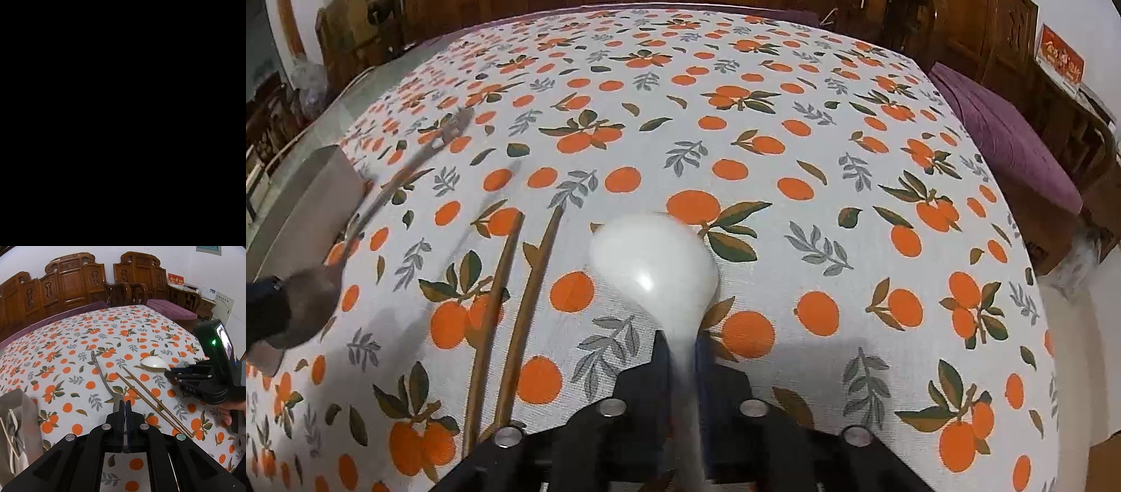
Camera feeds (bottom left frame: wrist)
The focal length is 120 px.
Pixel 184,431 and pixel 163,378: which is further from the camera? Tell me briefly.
I'd go with pixel 163,378.
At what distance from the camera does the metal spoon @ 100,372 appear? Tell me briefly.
It's about 25.7 centimetres away.
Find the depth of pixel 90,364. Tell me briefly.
It's 27.7 centimetres away.
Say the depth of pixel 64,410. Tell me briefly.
It's about 19.3 centimetres away.
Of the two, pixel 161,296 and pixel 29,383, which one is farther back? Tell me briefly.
That's pixel 161,296.
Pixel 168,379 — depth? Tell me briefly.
About 24.5 centimetres.
